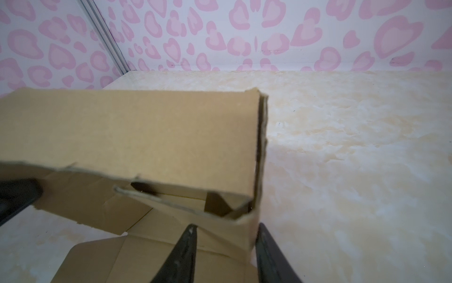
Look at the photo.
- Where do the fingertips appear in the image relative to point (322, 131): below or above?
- Below.
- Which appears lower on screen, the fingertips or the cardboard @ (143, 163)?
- The fingertips.
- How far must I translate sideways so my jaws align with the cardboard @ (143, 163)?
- Left by 3 centimeters.
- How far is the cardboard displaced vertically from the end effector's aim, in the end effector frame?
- Up by 5 centimeters.
